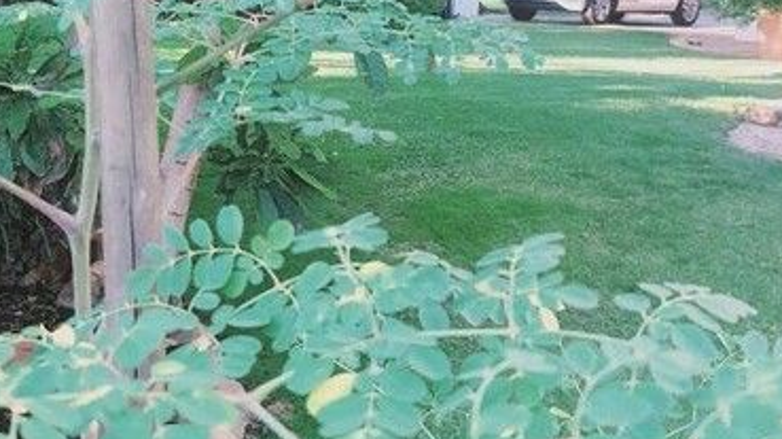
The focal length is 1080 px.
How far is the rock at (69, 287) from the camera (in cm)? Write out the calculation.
Opposite edges: (55, 303), (104, 268)
True size: about 20.9 cm
Apparent size = sqrt((104 - 55)^2 + (303 - 268)^2) = 60 px
Depth = focal length * true size / apparent size = 1080 * 20.9 / 60 = 376.2 cm
